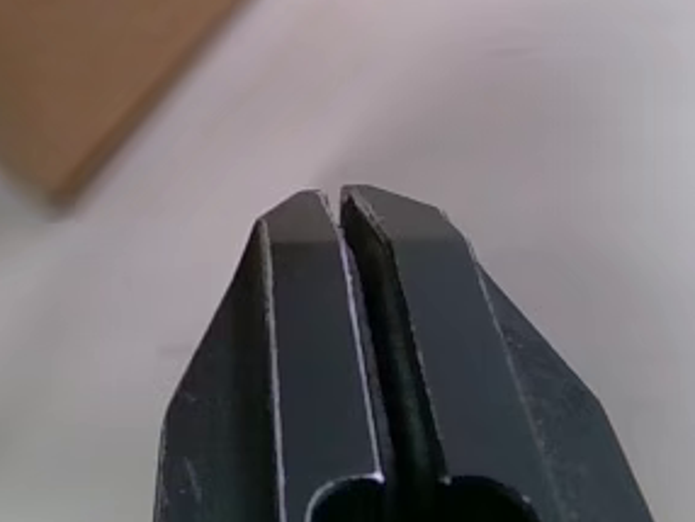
Q1. How far off is the surface at x=74, y=134 from whoever took this picture? [inches] Leave out the unit.
A1. 4.4

Q2. depth check: the surface at x=195, y=122 vs the surface at x=475, y=268, which is farther
A2. surface at x=195, y=122

Q3. From the viewpoint of this shot, is the surface at x=268, y=362 under 3.6 inches away?
A3. Yep

Q4. Compute the depth of the surface at x=373, y=258 in camera coordinates. [inches] Leave out the unit.
A4. 3.0

Q5. What's the depth of the surface at x=317, y=324 in this frame? [inches] Leave out the unit.
A5. 2.8

Q6. Give the depth of the surface at x=458, y=384 relative to the camera. [inches] Leave out the unit.
A6. 2.6

